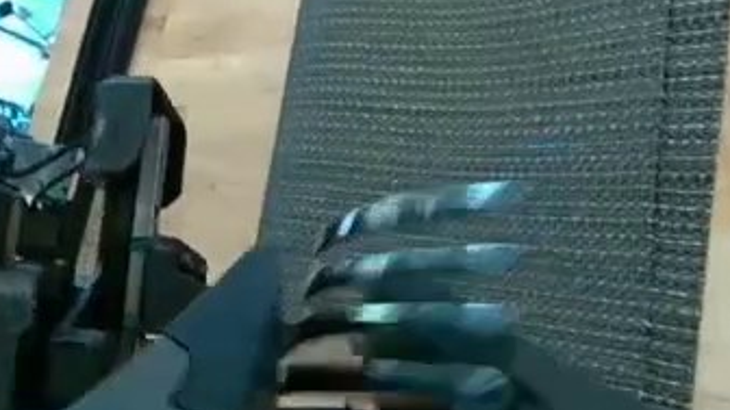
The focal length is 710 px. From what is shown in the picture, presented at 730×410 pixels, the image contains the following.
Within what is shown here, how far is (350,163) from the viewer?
41.3 cm

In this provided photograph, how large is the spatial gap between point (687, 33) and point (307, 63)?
0.203 m

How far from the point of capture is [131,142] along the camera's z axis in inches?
7.95

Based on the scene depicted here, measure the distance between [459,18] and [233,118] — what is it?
7.97 inches

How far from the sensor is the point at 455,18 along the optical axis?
405mm

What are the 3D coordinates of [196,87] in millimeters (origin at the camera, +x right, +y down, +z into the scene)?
(-141, -98, 568)

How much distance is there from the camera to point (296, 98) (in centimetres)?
43.0

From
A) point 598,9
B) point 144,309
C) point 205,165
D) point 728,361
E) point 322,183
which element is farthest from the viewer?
point 205,165

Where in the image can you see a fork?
[420,270]

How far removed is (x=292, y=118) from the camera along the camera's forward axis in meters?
0.428

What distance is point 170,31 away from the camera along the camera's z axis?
24.25 inches

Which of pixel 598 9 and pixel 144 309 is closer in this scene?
pixel 144 309

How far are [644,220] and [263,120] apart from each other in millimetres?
272

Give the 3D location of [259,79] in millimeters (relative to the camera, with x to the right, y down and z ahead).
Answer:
(-80, -94, 518)

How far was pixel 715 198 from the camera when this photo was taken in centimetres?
31.4

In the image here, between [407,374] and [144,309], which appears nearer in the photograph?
[407,374]

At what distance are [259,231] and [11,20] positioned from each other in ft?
10.155

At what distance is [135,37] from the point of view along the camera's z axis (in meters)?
0.652
